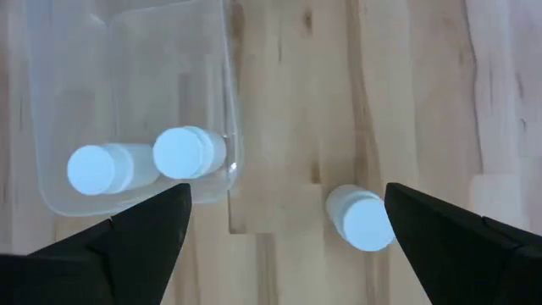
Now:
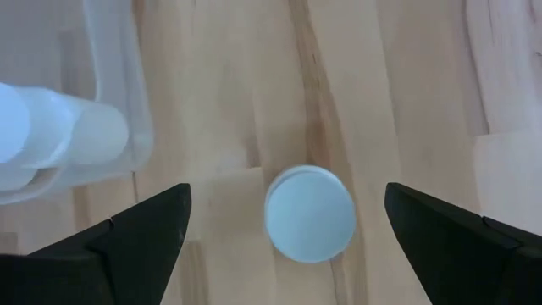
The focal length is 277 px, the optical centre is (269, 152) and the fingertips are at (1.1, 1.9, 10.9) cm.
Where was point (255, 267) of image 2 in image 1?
[311, 254]
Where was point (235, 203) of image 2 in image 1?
[301, 208]
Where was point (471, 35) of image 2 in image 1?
[476, 101]
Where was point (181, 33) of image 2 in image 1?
[269, 83]
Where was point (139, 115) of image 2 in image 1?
[232, 142]
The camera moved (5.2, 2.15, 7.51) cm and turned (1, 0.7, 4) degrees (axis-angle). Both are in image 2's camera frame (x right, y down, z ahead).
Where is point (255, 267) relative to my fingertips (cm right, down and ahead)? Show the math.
Match in image 1: (311, 254)
Lens distortion: small
Without the rotation = (311, 254) rotated by (-1, -0.7, -4) degrees = (315, 256)
Parallax in x = 315 - 255 = 60 px
Pixels from centre = 315 - 269 = 46 px
Depth = (focal length · move right - pixels from centre · move ahead) / parallax = (277 · 5.2 - 46 · 7.51) / 60 = (1440.4 - 345.46) / 60 = 1094.94 / 60 = 18.2 cm
Right of the camera = (x - centre x) · depth / focal length = (255 - 269) · 18.2 / 277 = -0.9 cm
Down from the camera = (y - centre y) · depth / focal length = (267 - 152) · 18.2 / 277 = 7.6 cm
From the fingertips = (right, down, depth) - fingertips = (-0.9, 7.6, 18.2) - (1.1, 1.9, 10.9) = (-2.0, 5.7, 7.3) cm
Would closing now pinch that exact spot? no
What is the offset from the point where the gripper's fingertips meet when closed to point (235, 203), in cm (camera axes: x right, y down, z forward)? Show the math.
Match in image 1: (301, 208)
Lens distortion: small
Without the rotation = (301, 208) rotated by (-1, -0.7, -4) degrees = (302, 211)
Parallax in x = 302 - 235 = 67 px
Pixels from centre = 302 - 269 = 33 px
Depth = (focal length · move right - pixels from centre · move ahead) / parallax = (277 · 5.2 - 33 · 7.51) / 67 = (1440.4 - 247.83) / 67 = 1192.57 / 67 = 17.8 cm
Right of the camera = (x - centre x) · depth / focal length = (235 - 269) · 17.8 / 277 = -2.2 cm
Down from the camera = (y - centre y) · depth / focal length = (203 - 152) · 17.8 / 277 = 3.3 cm
From the fingertips = (right, down, depth) - fingertips = (-2.2, 3.3, 17.8) - (1.1, 1.9, 10.9) = (-3.3, 1.4, 6.9) cm
Would closing now pinch that exact spot? no
